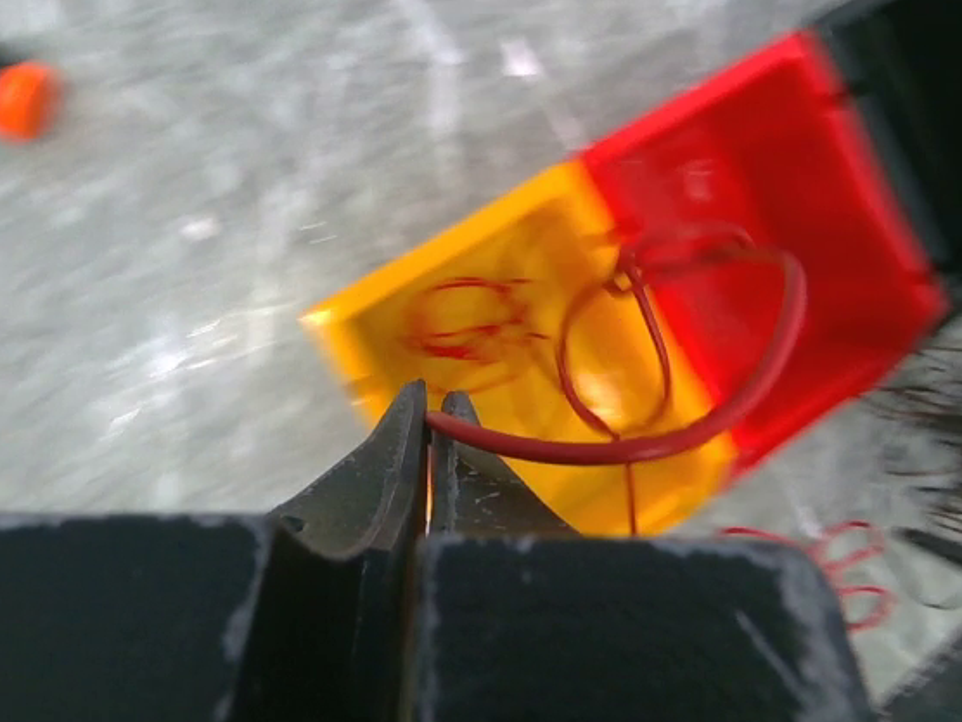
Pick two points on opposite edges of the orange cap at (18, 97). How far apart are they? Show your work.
True size: about 3.2 cm
Edges: (5, 137), (30, 63)
Size in the image = sqrt((30 - 5)^2 + (137 - 63)^2) = 78 px
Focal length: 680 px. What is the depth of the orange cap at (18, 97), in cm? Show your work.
Distance = focal length * true size / size in the image = 680 * 3.2 / 78 = 27.9 cm
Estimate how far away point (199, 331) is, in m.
0.317
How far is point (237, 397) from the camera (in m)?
0.321
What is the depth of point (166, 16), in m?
0.310
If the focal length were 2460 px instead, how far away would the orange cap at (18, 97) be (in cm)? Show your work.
Distance = focal length * true size / size in the image = 2460 * 3.2 / 78 = 100.9 cm
